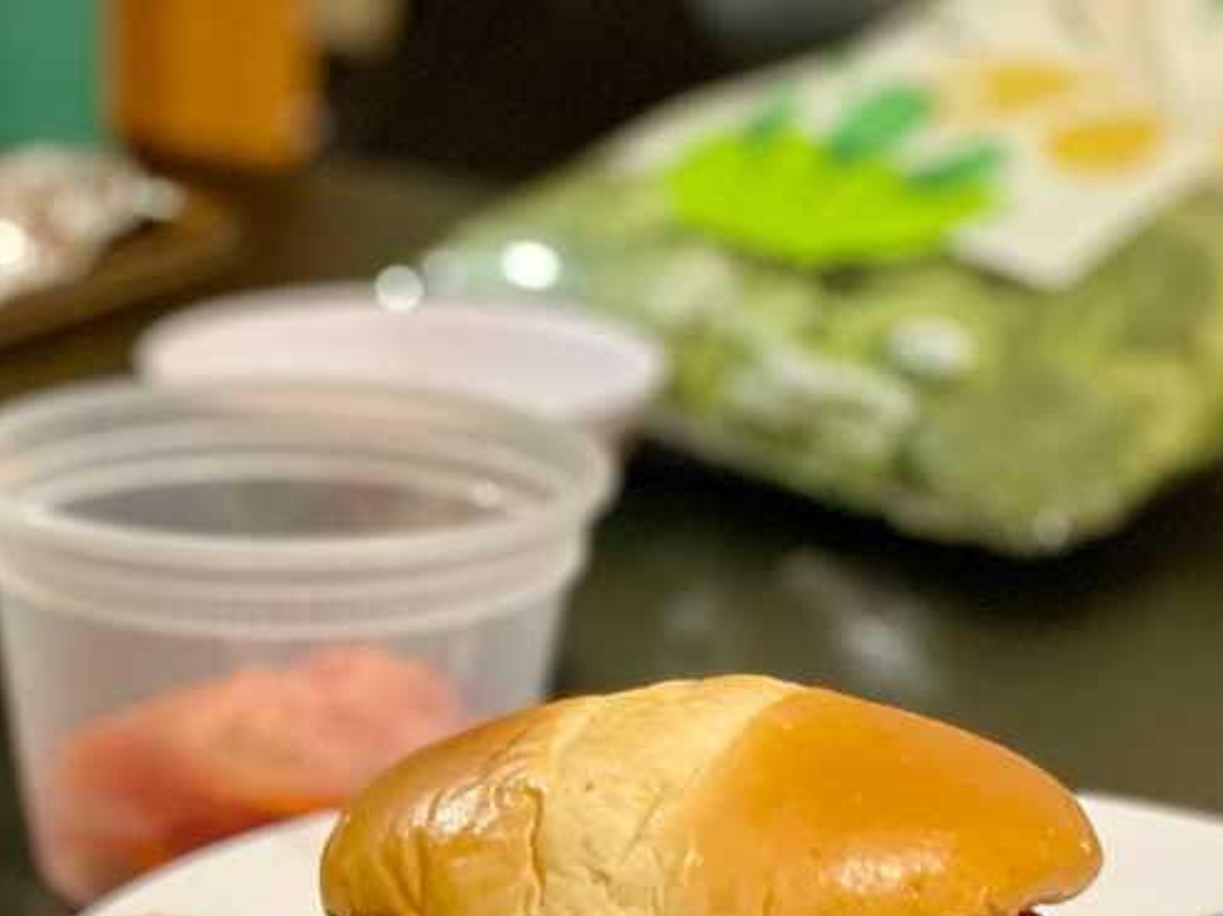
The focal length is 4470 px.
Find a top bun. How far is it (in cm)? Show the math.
Location: (702, 828)
Edge pixels: (326, 850), (1081, 813)
Size in pixels = √((1081 − 326)² + (850 − 813)²) = 756 px
Actual size ≈ 10.1 cm
Distance from the camera = focal length × actual size / size in pixels = 4470 × 10.1 / 756 = 59.7 cm
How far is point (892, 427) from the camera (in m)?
1.015
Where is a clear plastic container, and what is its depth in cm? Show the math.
Location: (254, 599)
Edge pixels: (3, 668), (606, 493)
Size in pixels = √((606 − 3)² + (668 − 493)²) = 628 px
Actual size ≈ 11.3 cm
Distance from the camera = focal length × actual size / size in pixels = 4470 × 11.3 / 628 = 80.4 cm
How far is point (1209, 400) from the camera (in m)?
1.017
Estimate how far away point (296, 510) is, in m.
0.889
